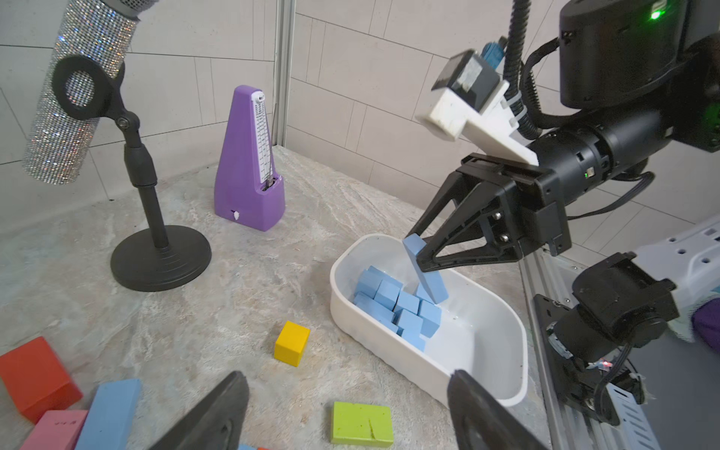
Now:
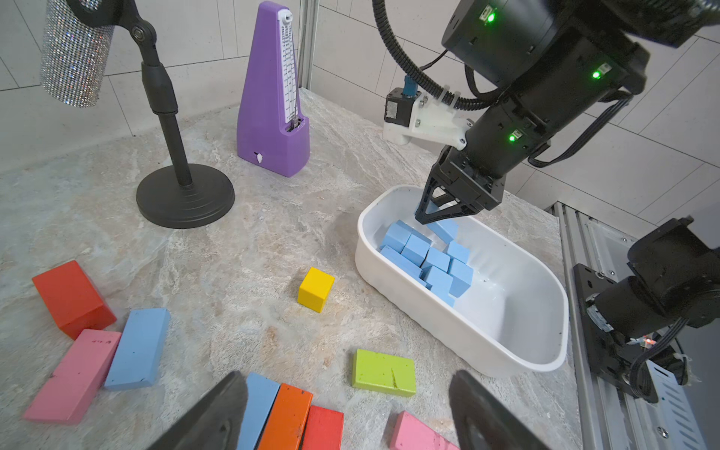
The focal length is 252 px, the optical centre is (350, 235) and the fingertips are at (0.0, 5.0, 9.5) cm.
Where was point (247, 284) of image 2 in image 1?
[223, 343]
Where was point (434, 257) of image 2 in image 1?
[405, 300]
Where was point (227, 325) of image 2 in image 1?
[202, 390]
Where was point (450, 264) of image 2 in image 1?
[420, 306]
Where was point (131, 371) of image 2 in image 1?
out of view
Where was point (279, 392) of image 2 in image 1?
out of view
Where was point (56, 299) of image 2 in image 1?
[17, 380]
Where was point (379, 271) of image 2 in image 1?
[352, 319]
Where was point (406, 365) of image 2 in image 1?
[383, 413]
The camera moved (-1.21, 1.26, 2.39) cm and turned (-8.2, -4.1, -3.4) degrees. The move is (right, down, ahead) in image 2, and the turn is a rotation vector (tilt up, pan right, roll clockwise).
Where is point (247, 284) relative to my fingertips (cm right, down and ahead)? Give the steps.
Same point in image 1: (223, 343)
Lens distortion: small, but non-square pixels can throw off triangulation
Depth ≈ 27.8 cm
Right of the camera ≈ -11.3 cm
Down from the camera ≈ 5.1 cm
Offset = (right, down, depth) - fingertips = (-11.3, 5.1, 27.8) - (0.0, 5.0, 9.5) = (-11.3, 0.1, 18.3) cm
Between the fingers? no
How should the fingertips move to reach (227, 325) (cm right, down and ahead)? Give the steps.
Same point in image 1: (202, 390)
Lens distortion: small
Without the rotation = (202, 390) rotated by (8.2, 4.1, 3.4) degrees = (227, 332)
Disparity in y = 332 - 325 = 7 px, too small to triangulate
Depth ≈ 24.6 cm
Right of the camera ≈ -11.9 cm
Down from the camera ≈ 8.2 cm
Offset = (right, down, depth) - fingertips = (-11.9, 8.2, 24.6) - (0.0, 5.0, 9.5) = (-11.9, 3.2, 15.1) cm
Between the fingers? no
